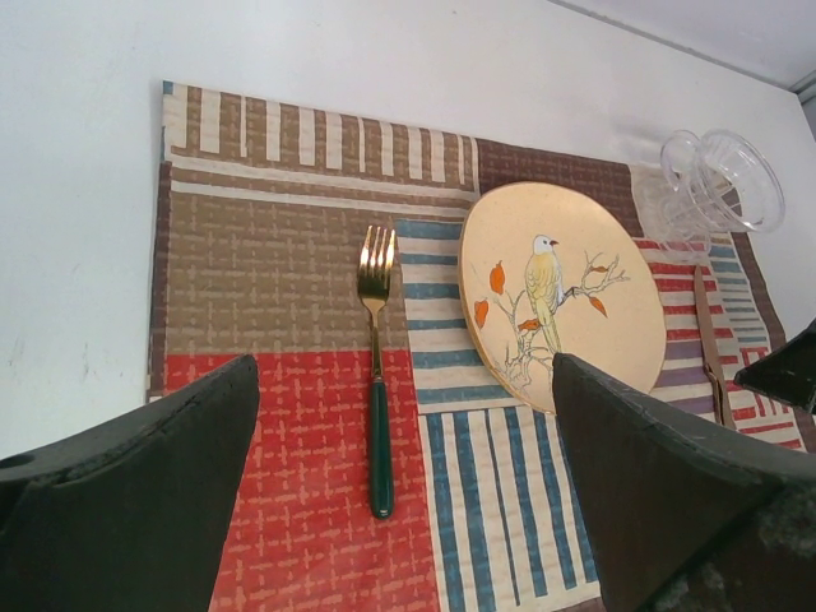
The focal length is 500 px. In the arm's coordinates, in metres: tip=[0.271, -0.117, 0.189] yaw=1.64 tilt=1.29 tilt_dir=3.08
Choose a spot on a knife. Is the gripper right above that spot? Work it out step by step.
Knife: at (712, 364)
Spot straight below the gripper: (296, 439)
Error right in the image ≈ 0.381 m
Error up in the image ≈ 0.081 m
Image right, in the arm's axes = (cos(yaw), sin(yaw)) = (cos(1.64), sin(1.64)) = (-0.069, 0.998)
Image up, in the arm's axes = (-sin(yaw), cos(yaw)) = (-0.998, -0.069)
Move = error right × image right + error up × image up = 0.381 × (-0.069, 0.998) + 0.081 × (-0.998, -0.069) = (-0.107, 0.375) m
Target = tip + move = (0.271, -0.117) + (-0.107, 0.375) = (0.164, 0.258) m
Distance to move = √((-0.107)² + 0.375²) = 0.390 m
Lined up (within 0.02 m)? 0.390 ≥ 0.02, so no
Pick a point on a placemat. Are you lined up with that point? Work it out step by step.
Placemat: at (273, 188)
Spot straight below the gripper: (296, 439)
Error right in the image ≈ -0.030 m
Error up in the image ≈ 0.171 m
Image right, in the arm's axes = (cos(yaw), sin(yaw)) = (cos(1.64), sin(1.64)) = (-0.069, 0.998)
Image up, in the arm's axes = (-sin(yaw), cos(yaw)) = (-0.998, -0.069)
Move = error right × image right + error up × image up = -0.030 × (-0.069, 0.998) + 0.171 × (-0.998, -0.069) = (-0.169, -0.042) m
Target = tip + move = (0.271, -0.117) + (-0.169, -0.042) = (0.102, -0.159) m
Distance to move = √((-0.169)² + (-0.042)²) = 0.174 m
Lined up (within 0.02 m)? 0.174 ≥ 0.02, so no
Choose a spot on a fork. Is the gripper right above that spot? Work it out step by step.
Fork: at (378, 247)
Spot straight below the gripper: (296, 439)
Error right in the image ≈ 0.048 m
Error up in the image ≈ 0.137 m
Image right, in the arm's axes = (cos(yaw), sin(yaw)) = (cos(1.64), sin(1.64)) = (-0.069, 0.998)
Image up, in the arm's axes = (-sin(yaw), cos(yaw)) = (-0.998, -0.069)
Move = error right × image right + error up × image up = 0.048 × (-0.069, 0.998) + 0.137 × (-0.998, -0.069) = (-0.140, 0.038) m
Target = tip + move = (0.271, -0.117) + (-0.140, 0.038) = (0.131, -0.079) m
Distance to move = √((-0.140)² + 0.038²) = 0.145 m
Lined up (within 0.02 m)? 0.145 ≥ 0.02, so no
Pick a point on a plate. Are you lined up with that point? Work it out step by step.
Plate: at (556, 279)
Spot straight below the gripper: (296, 439)
Error right in the image ≈ 0.203 m
Error up in the image ≈ 0.135 m
Image right, in the arm's axes = (cos(yaw), sin(yaw)) = (cos(1.64), sin(1.64)) = (-0.069, 0.998)
Image up, in the arm's axes = (-sin(yaw), cos(yaw)) = (-0.998, -0.069)
Move = error right × image right + error up × image up = 0.203 × (-0.069, 0.998) + 0.135 × (-0.998, -0.069) = (-0.149, 0.193) m
Target = tip + move = (0.271, -0.117) + (-0.149, 0.193) = (0.122, 0.076) m
Distance to move = √((-0.149)² + 0.193²) = 0.244 m
Lined up (within 0.02 m)? 0.244 ≥ 0.02, so no
